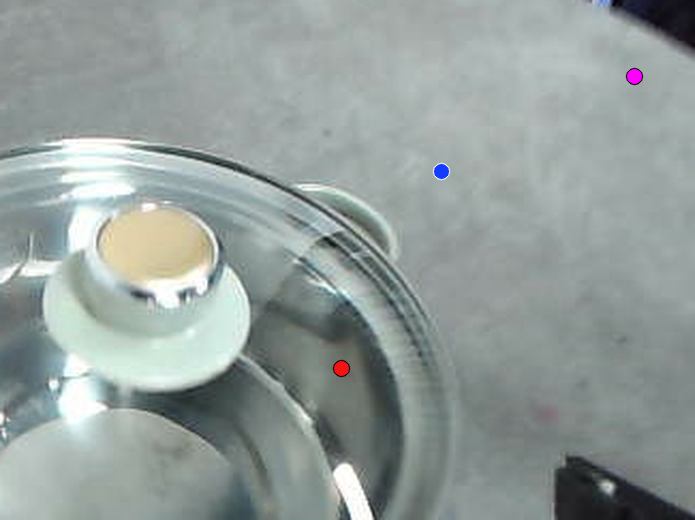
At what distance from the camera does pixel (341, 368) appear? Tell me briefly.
Approximately 42.6 cm.
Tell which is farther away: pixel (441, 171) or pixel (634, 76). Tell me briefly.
Farther: pixel (634, 76)
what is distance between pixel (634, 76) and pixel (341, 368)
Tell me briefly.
Around 53.0 cm.
